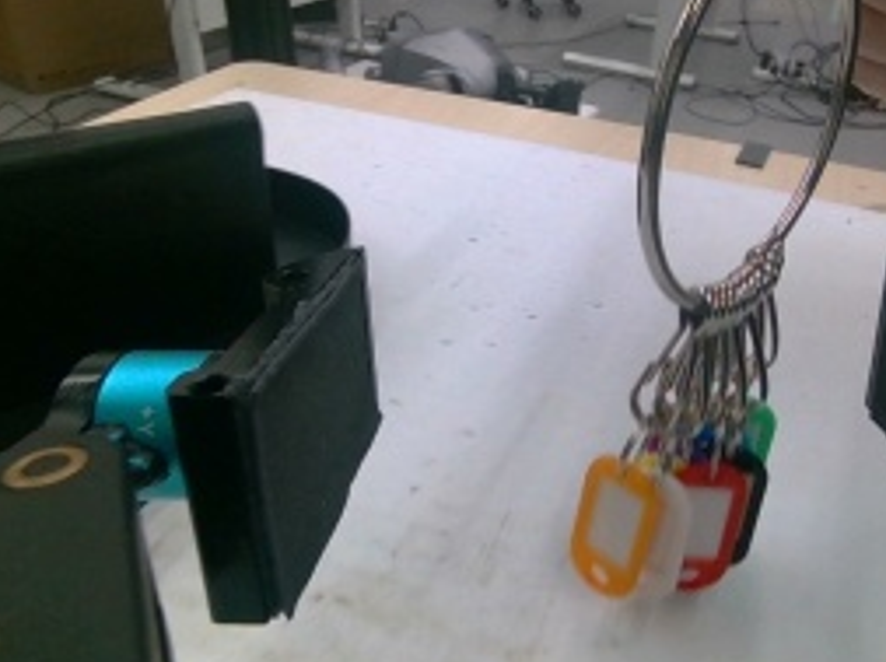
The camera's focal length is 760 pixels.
- How wide should I open the fingers to get around the separate orange tag located at column 621, row 509 in centimeters? Digits only.
= 2.1
- Depth estimate for the separate orange tag located at column 621, row 509, please. Give it in centimeters. Digits only.
= 19.8
